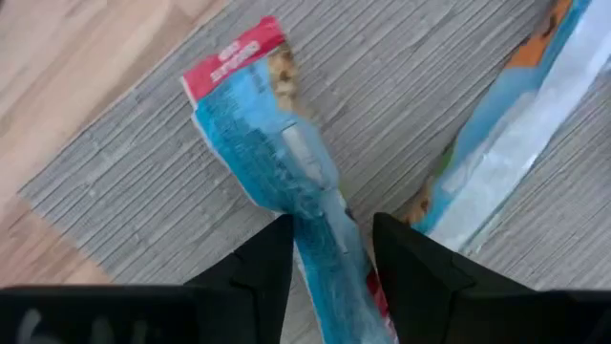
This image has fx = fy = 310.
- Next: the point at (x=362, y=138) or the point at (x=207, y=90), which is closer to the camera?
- The point at (x=207, y=90) is closer to the camera.
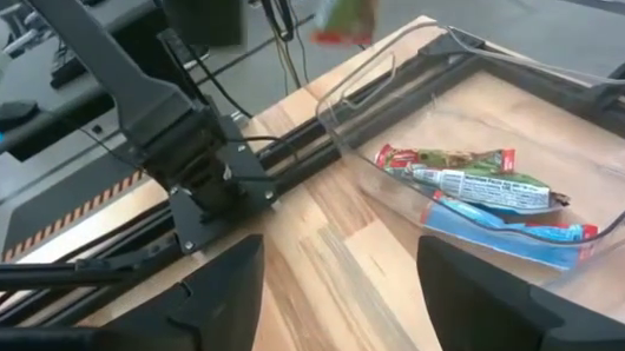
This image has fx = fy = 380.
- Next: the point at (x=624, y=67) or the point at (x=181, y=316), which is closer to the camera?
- The point at (x=181, y=316) is closer to the camera.
